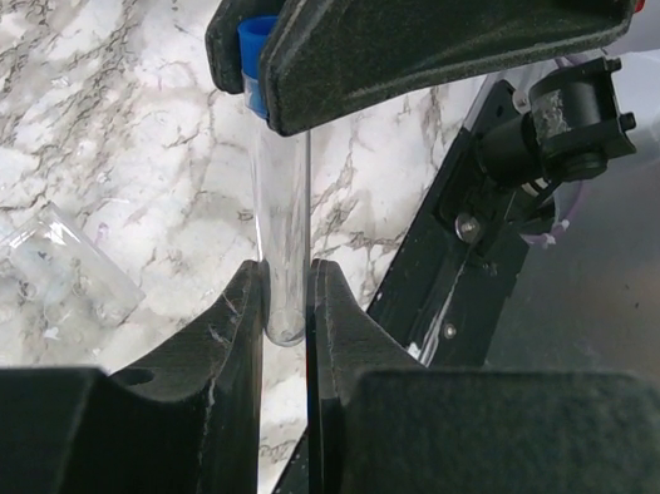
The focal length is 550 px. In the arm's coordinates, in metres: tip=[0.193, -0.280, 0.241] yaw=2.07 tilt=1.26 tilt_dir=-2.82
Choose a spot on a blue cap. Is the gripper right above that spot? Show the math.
Blue cap: pixel (256, 39)
Spot straight below the gripper: (126, 341)
Gap right in the image: about -0.036 m (measured in the arm's xy plane; from this camera angle, the point appears right of the landing spot)
Gap up in the image: about 0.025 m
Image right, in the arm's axes = (cos(yaw), sin(yaw)) = (cos(2.07), sin(2.07)) = (-0.479, 0.878)
Image up, in the arm's axes = (-sin(yaw), cos(yaw)) = (-0.878, -0.479)
Move = gap right * image right + gap up * image up = -0.036 * (-0.479, 0.878) + 0.025 * (-0.878, -0.479) = (-0.005, -0.044) m
New position = tip + move = (0.193, -0.280) + (-0.005, -0.044) = (0.188, -0.324) m
Distance to move = sqrt((-0.005)^2 + (-0.044)^2) = 0.044 m
Lined up (within 0.02 m)? 0.044 >= 0.02, so no
